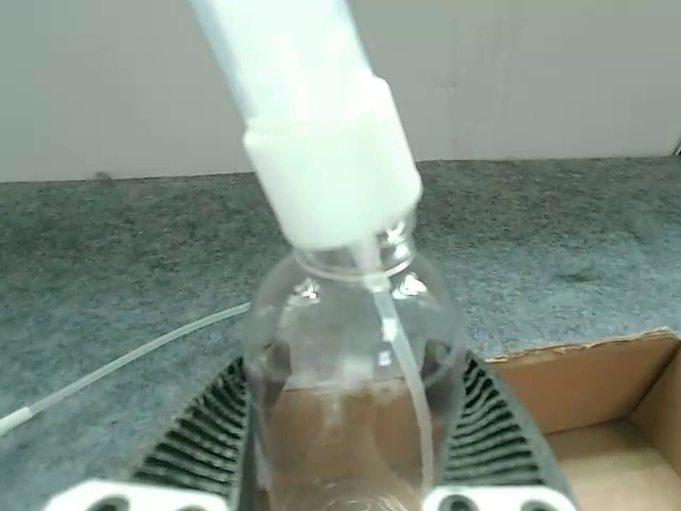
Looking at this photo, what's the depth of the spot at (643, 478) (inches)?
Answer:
6.3 inches
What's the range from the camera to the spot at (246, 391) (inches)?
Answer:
3.8 inches
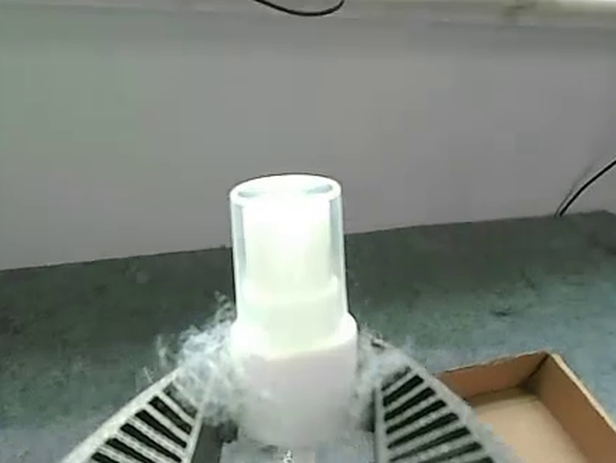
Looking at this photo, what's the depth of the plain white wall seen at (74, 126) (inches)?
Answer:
18.9 inches
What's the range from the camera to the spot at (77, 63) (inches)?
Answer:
17.7 inches
